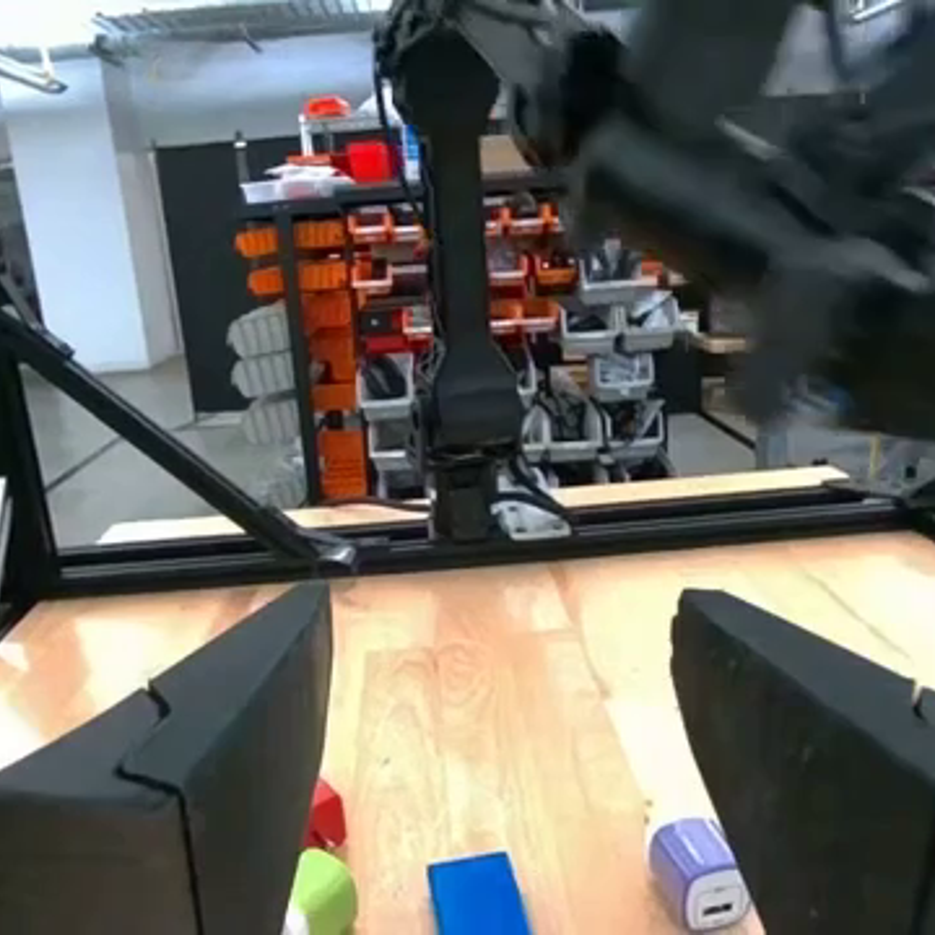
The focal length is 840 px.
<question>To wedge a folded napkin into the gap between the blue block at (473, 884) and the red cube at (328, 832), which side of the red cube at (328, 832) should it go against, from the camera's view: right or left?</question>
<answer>right</answer>
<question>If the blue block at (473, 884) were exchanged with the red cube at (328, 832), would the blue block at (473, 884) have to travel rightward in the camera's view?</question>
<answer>no</answer>
